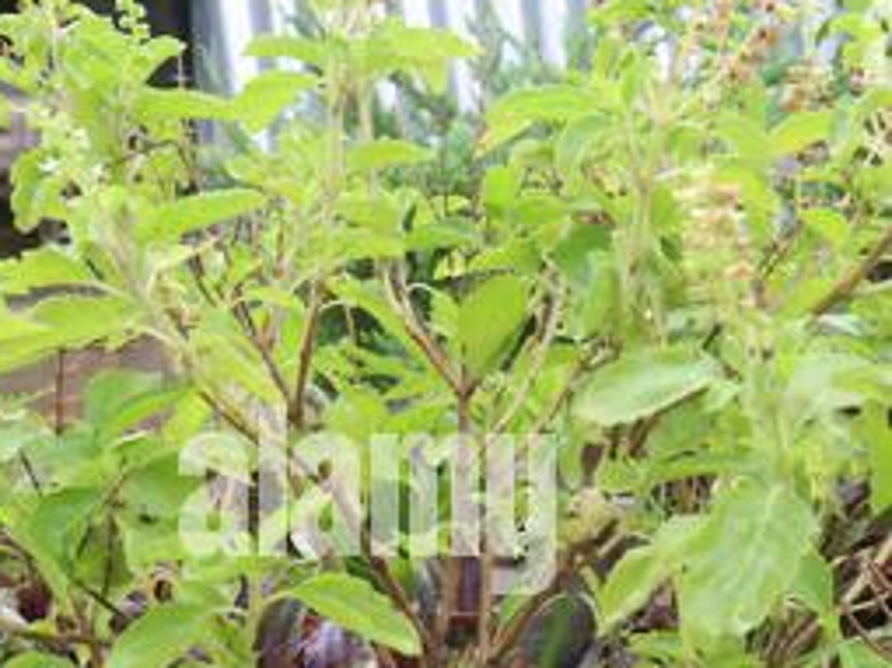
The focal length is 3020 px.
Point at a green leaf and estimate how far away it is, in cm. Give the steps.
Position in the image: (743, 561)
Opposite edges: (697, 638), (785, 487)
Size in the image = √((785 - 697)² + (638 - 487)²) = 175 px
Actual size ≈ 5.6 cm
Distance from the camera = focal length × actual size / size in the image = 3020 × 5.6 / 175 = 96.6 cm
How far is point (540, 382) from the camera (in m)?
1.205
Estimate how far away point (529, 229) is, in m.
1.171
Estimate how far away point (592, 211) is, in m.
1.144
